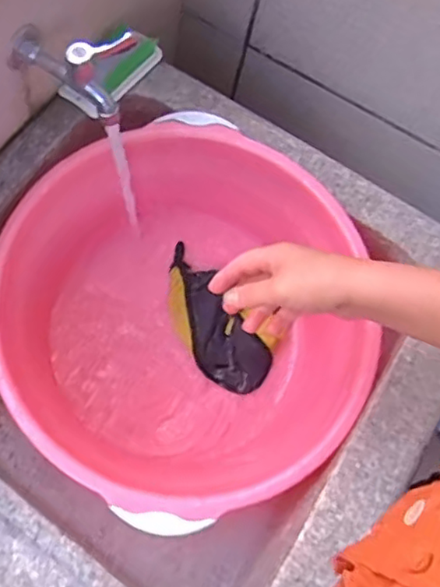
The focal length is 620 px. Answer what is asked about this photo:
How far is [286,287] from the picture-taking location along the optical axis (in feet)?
1.779

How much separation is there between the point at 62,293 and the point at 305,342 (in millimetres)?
333

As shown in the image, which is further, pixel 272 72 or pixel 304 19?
pixel 272 72

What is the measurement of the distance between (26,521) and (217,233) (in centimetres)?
45.5

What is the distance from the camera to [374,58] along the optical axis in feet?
2.773

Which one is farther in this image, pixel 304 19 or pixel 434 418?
pixel 304 19

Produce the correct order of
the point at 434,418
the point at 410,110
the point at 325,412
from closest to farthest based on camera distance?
the point at 434,418 → the point at 325,412 → the point at 410,110

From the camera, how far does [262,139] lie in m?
0.766

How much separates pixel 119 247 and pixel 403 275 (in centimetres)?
44.6

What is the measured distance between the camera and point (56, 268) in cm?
81.3

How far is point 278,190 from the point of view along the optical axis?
2.582 feet

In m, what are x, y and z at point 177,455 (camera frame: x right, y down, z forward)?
(-0.055, 0.198, 0.779)

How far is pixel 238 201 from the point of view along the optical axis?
833 mm

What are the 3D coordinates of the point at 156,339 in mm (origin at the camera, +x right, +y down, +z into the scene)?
(-88, 60, 844)

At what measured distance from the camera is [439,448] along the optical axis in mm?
1496

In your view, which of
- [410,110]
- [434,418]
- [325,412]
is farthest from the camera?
[410,110]

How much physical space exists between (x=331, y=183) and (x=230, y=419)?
32.4 centimetres

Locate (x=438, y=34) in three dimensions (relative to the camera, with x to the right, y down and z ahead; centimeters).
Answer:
(26.6, -32.0, 77.0)

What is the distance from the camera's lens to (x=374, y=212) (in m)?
0.756

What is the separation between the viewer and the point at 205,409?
82.0cm

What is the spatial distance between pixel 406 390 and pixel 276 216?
0.276m

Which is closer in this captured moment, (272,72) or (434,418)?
(434,418)

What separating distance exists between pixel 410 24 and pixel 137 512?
654 millimetres
